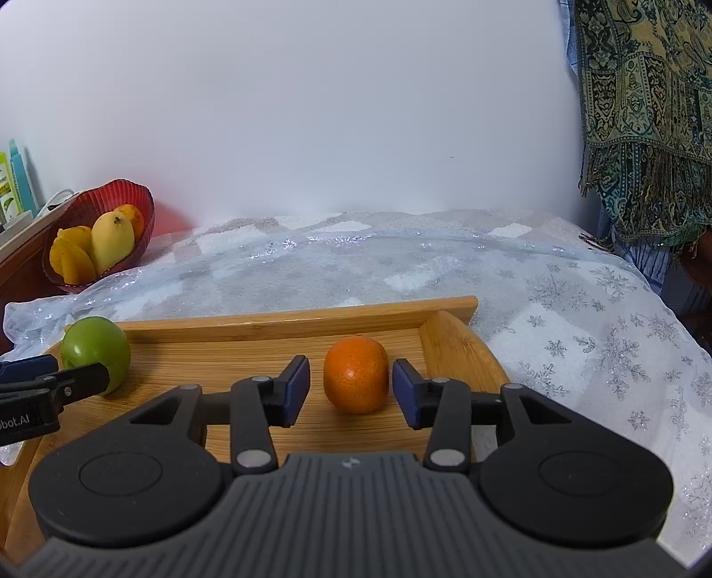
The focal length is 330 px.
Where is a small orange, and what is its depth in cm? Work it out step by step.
Pixel: (357, 362)
Edges: (355, 335), (355, 413)
Apparent size = 413 - 335 = 78 px
Real size ≈ 4.1 cm
Distance from the camera = focal length · real size / apparent size = 330 · 4.1 / 78 = 17.3 cm
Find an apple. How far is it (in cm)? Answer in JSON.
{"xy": [92, 340], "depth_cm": 17.4}
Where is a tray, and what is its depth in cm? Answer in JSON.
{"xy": [211, 352], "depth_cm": 22.7}
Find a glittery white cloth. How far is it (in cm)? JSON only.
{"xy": [574, 326], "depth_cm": 22.4}
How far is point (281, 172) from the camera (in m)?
0.500
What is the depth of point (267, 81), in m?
0.417
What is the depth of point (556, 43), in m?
0.342
